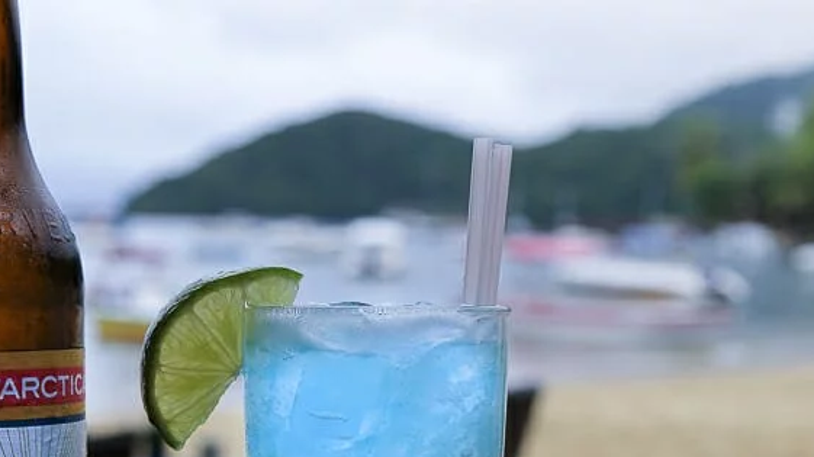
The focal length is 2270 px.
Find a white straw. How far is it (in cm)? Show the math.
Position in the image: (486, 221)
Edge pixels: (479, 305), (492, 141)
Size in the image = sqrt((492 - 479)^2 + (305 - 141)^2) = 165 px
Real size: about 4.5 cm
Distance from the camera = focal length * real size / size in the image = 2270 * 4.5 / 165 = 61.9 cm
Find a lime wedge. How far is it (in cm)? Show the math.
Position in the image: (203, 346)
Edge pixels: (150, 421), (259, 267)
Size in the image = sqrt((259 - 150)^2 + (421 - 267)^2) = 189 px
Real size: about 5.3 cm
Distance from the camera = focal length * real size / size in the image = 2270 * 5.3 / 189 = 63.7 cm
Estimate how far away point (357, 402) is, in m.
0.606
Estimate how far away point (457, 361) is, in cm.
61.0
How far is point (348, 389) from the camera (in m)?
0.606
